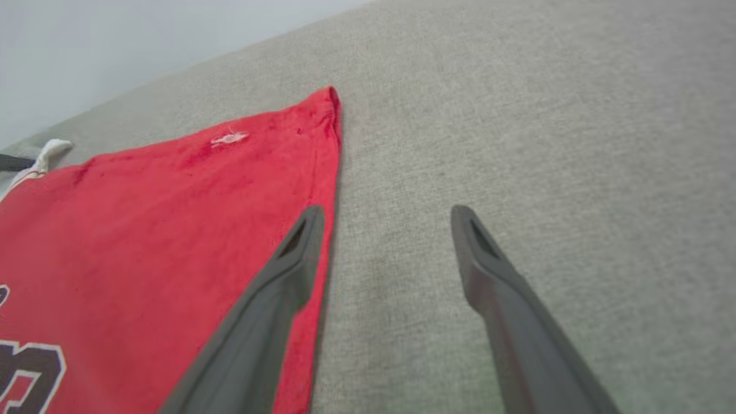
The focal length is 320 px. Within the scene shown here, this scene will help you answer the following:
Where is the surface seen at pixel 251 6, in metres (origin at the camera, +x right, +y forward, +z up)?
(-0.174, 0.471, 0.300)

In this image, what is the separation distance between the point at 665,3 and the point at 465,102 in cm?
15.7

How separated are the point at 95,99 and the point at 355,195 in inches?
25.57

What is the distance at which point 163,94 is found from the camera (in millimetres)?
334

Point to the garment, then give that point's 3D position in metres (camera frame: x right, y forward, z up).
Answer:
[161, 239], at (-0.120, 0.190, -0.018)

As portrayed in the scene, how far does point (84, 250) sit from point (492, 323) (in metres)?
0.25

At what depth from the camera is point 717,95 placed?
14.2 centimetres

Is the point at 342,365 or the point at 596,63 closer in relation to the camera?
the point at 342,365

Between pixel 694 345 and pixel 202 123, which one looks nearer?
pixel 694 345

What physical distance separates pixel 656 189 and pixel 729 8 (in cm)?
16.5

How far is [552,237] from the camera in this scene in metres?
0.13

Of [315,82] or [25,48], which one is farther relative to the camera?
[25,48]

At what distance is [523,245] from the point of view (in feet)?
0.43

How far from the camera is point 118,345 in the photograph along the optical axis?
15.7 cm

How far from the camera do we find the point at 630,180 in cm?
13.2

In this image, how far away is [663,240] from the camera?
0.383ft

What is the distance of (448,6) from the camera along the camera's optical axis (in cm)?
26.1

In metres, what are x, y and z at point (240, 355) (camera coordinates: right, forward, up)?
(-0.025, 0.064, -0.029)

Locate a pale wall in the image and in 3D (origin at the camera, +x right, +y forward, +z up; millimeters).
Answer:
(128, 22), at (-361, 475, 278)
